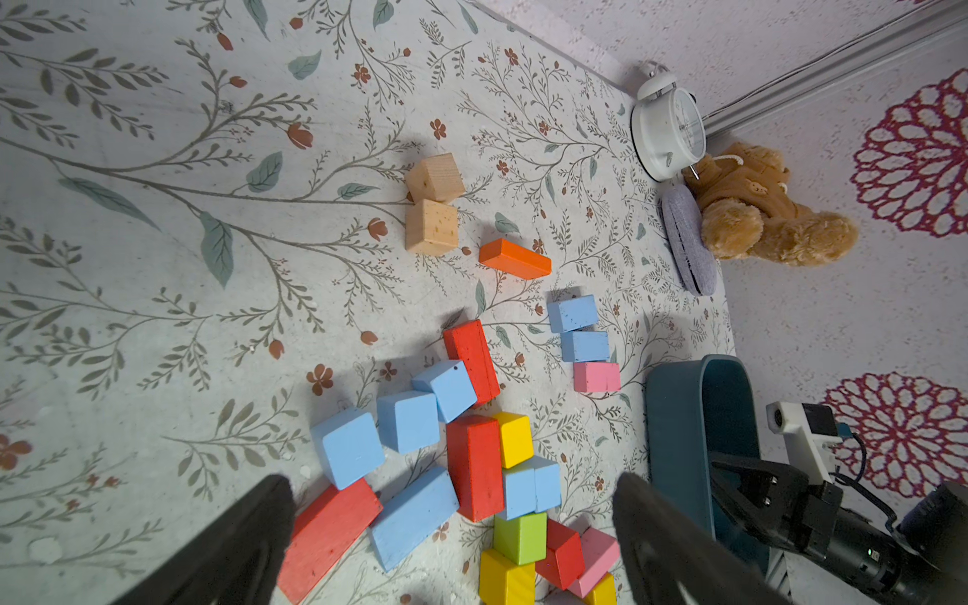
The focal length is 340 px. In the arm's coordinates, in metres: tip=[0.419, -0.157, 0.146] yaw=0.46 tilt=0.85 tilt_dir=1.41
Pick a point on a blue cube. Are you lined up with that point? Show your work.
Blue cube: pixel (344, 435)
Where the gripper would land if lowered vertically: (346, 430)
Gap right in the picture ≈ -0.001 m
Gap up in the picture ≈ -0.002 m
Picture right, in the arm's axes = (cos(yaw), sin(yaw)) = (cos(0.46), sin(0.46)) = (0.896, 0.444)
Picture up, in the arm's axes = (-sin(yaw), cos(yaw)) = (-0.444, 0.896)
Move = gap right * picture right + gap up * picture up = -0.001 * (0.896, 0.444) + (-0.002) * (-0.444, 0.896) = (0.000, -0.002) m
New position = tip + move = (0.419, -0.157) + (0.000, -0.002) = (0.419, -0.159) m
Distance to move = sqrt(0.000^2 + (-0.002)^2) = 0.002 m
Lined up (within 0.02 m)? 0.002 < 0.02, so yes
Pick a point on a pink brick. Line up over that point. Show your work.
Pink brick: pixel (596, 374)
Where the gripper would land if lowered vertically: (346, 430)
Gap right in the picture ≈ 0.260 m
Gap up in the picture ≈ 0.025 m
Picture right, in the arm's axes = (cos(yaw), sin(yaw)) = (cos(0.46), sin(0.46)) = (0.896, 0.444)
Picture up, in the arm's axes = (-sin(yaw), cos(yaw)) = (-0.444, 0.896)
Move = gap right * picture right + gap up * picture up = 0.260 * (0.896, 0.444) + 0.025 * (-0.444, 0.896) = (0.222, 0.138) m
New position = tip + move = (0.419, -0.157) + (0.222, 0.138) = (0.641, -0.019) m
Distance to move = sqrt(0.222^2 + 0.138^2) = 0.261 m
Lined up before moving (within 0.02 m)? 0.261 >= 0.02, so no
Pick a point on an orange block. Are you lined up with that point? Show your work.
Orange block: pixel (505, 257)
Where the gripper would land if lowered vertically: (346, 430)
Gap right in the picture ≈ 0.127 m
Gap up in the picture ≈ 0.119 m
Picture right, in the arm's axes = (cos(yaw), sin(yaw)) = (cos(0.46), sin(0.46)) = (0.896, 0.444)
Picture up, in the arm's axes = (-sin(yaw), cos(yaw)) = (-0.444, 0.896)
Move = gap right * picture right + gap up * picture up = 0.127 * (0.896, 0.444) + 0.119 * (-0.444, 0.896) = (0.061, 0.163) m
New position = tip + move = (0.419, -0.157) + (0.061, 0.163) = (0.480, 0.006) m
Distance to move = sqrt(0.061^2 + 0.163^2) = 0.174 m
Lined up (within 0.02 m)? 0.174 >= 0.02, so no
